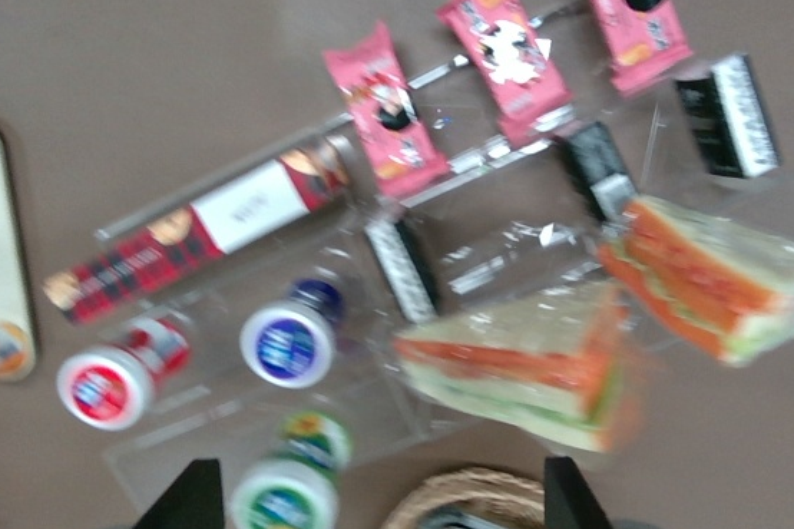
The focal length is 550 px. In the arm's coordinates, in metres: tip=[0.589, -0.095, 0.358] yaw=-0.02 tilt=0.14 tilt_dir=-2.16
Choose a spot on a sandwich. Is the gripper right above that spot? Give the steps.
Sandwich: pixel (740, 290)
Spot straight below the gripper: (443, 233)
Offset right in the picture: about 0.149 m
Offset up in the picture: about 0.016 m (measured parallel to the ground, though from here the point appears below the landing spot)
Picture right, in the arm's axes = (cos(yaw), sin(yaw)) = (cos(-0.02), sin(-0.02)) = (1.000, -0.020)
Picture up, in the arm's axes = (-sin(yaw), cos(yaw)) = (0.020, 1.000)
Move = offset right * picture right + offset up * picture up = 0.149 * (1.000, -0.020) + 0.016 * (0.020, 1.000) = (0.149, 0.013) m
Goal = tip + move = (0.589, -0.095) + (0.149, 0.013) = (0.738, -0.082) m
Length of the move = sqrt(0.149^2 + 0.013^2) = 0.150 m
Lined up (within 0.02 m)? 0.150 >= 0.02, so no
